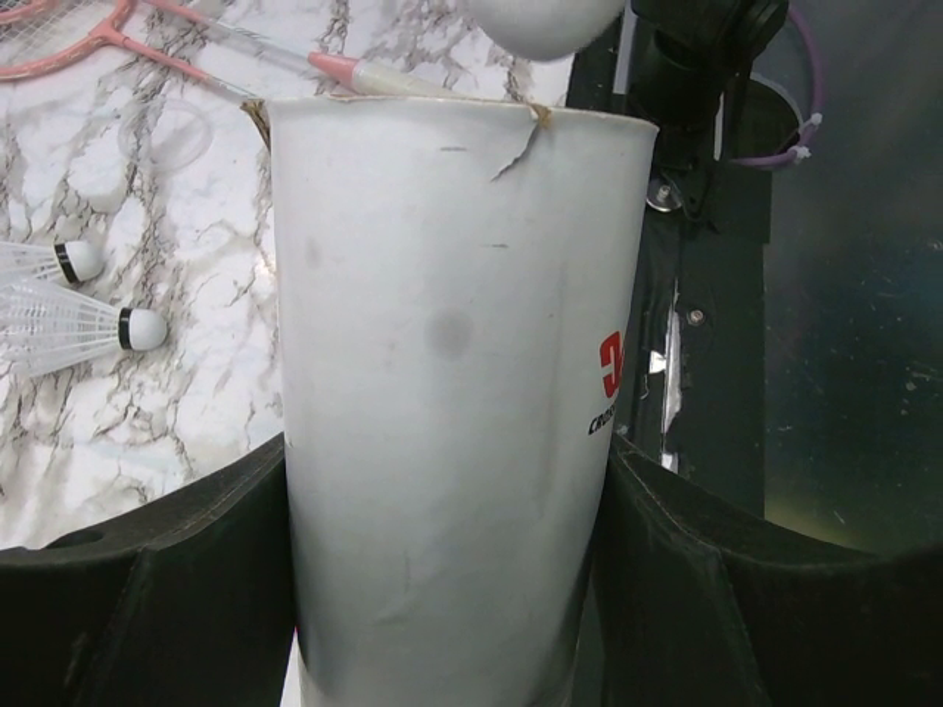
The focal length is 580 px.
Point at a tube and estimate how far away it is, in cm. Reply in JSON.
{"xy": [458, 414], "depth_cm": 7.9}
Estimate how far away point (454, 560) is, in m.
0.087
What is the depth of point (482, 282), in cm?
7.4
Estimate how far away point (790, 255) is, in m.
0.407
